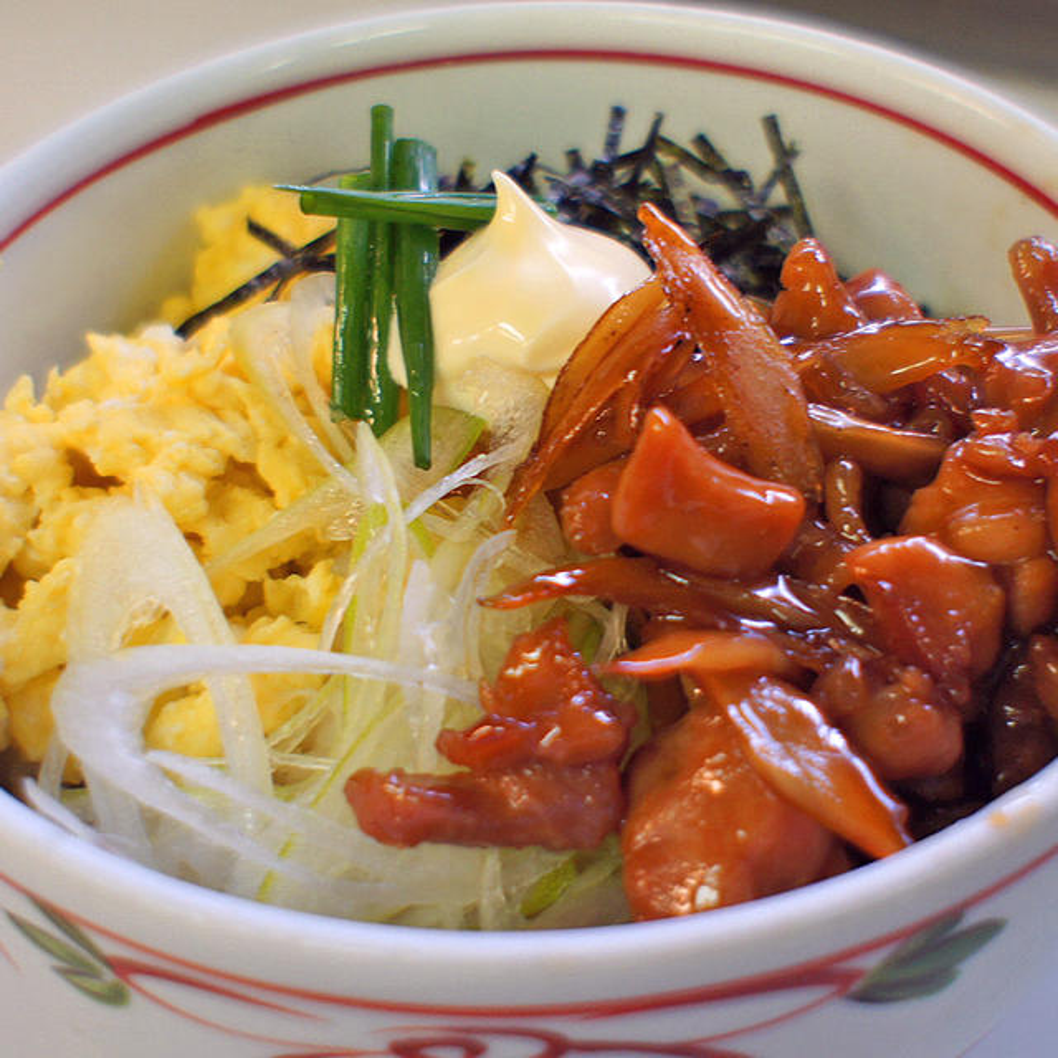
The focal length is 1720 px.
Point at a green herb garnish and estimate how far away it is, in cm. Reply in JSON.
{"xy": [417, 288], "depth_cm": 21.2}
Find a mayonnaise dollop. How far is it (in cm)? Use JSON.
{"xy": [521, 295], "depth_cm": 20.8}
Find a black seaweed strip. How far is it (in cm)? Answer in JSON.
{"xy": [260, 283], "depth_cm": 23.8}
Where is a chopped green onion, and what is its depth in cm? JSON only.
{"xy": [381, 280], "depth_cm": 21.5}
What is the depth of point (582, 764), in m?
0.166
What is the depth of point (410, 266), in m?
0.214
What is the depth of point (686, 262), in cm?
18.3
